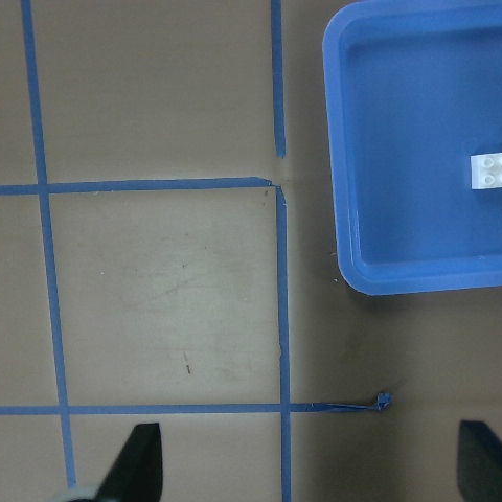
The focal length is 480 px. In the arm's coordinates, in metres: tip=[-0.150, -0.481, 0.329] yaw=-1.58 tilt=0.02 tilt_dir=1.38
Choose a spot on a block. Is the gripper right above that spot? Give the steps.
Block: at (492, 167)
Where the gripper would land: (297, 273)
Offset right in the picture ≈ 0.181 m
Offset up in the picture ≈ 0.101 m
Picture right, in the arm's axes = (cos(yaw), sin(yaw)) = (cos(-1.58), sin(-1.58)) = (-0.009, -1.000)
Picture up, in the arm's axes = (-sin(yaw), cos(yaw)) = (1.000, -0.009)
Move = offset right × picture right + offset up × picture up = 0.181 × (-0.009, -1.000) + 0.101 × (1.000, -0.009) = (0.099, -0.182) m
New position = tip + move = (-0.150, -0.481) + (0.099, -0.182) = (-0.051, -0.663) m
Length of the move = √(0.099² + (-0.182)²) = 0.207 m
Lined up (within 0.02 m)? 0.207 ≥ 0.02, so no
